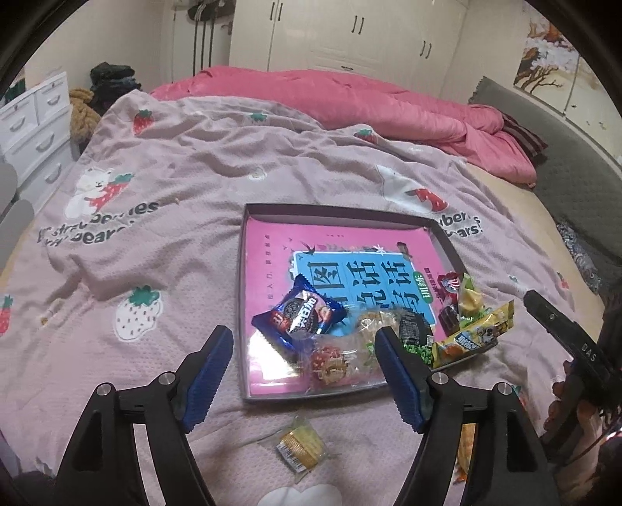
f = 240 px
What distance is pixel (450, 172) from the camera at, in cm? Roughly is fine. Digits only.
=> 52
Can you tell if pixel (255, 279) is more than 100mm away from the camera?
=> yes
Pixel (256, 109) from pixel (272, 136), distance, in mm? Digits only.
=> 127
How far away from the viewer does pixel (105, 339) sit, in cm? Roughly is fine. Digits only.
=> 17
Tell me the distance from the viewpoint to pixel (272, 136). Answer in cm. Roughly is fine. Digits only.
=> 42
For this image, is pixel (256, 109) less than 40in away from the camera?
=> yes
